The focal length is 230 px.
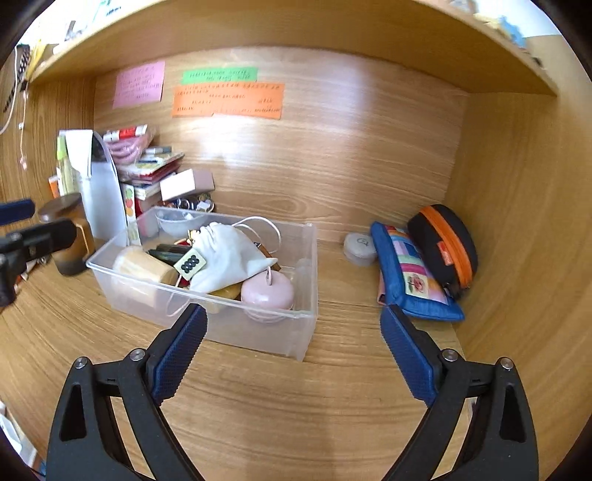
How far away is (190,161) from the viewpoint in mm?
383

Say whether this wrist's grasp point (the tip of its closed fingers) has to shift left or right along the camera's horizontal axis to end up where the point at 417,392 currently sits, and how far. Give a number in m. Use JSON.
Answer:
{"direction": "right", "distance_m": 0.044}

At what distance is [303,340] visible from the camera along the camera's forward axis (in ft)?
0.646

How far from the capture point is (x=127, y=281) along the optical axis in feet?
0.599

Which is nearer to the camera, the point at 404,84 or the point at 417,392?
the point at 417,392

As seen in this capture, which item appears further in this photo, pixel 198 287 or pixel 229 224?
pixel 229 224

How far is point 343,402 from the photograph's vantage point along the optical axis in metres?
0.180

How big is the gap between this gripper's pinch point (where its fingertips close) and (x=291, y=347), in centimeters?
10.1

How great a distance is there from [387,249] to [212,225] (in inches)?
9.75

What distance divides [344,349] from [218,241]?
0.618 ft

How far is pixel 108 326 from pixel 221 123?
35.9 centimetres

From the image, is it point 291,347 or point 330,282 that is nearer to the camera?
point 291,347

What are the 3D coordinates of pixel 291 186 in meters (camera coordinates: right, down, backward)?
(-0.002, -0.104, -0.391)

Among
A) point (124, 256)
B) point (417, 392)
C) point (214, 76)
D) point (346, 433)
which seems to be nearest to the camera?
point (417, 392)

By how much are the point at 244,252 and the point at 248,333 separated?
8.9cm

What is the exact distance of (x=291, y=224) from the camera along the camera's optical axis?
31.1 cm

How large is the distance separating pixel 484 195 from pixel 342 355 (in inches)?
11.60

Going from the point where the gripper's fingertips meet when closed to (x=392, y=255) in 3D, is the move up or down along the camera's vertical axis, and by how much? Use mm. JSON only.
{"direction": "up", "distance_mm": 24}

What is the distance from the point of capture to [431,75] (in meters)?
0.246

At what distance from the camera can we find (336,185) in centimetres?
38.0

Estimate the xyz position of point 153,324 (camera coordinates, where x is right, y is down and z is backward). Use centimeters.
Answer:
(-16.4, 9.2, -22.2)

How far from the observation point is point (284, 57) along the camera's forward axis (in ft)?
0.897

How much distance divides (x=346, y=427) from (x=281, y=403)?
6.6 cm

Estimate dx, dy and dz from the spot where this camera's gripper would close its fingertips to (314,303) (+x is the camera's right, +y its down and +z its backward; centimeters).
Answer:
(1.7, 1.2, -5.9)

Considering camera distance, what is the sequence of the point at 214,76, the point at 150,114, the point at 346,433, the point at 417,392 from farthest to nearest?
the point at 150,114 → the point at 214,76 → the point at 346,433 → the point at 417,392

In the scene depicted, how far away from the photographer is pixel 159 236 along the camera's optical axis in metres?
0.339

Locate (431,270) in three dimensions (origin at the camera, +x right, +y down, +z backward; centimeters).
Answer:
(18.8, 3.3, -26.8)
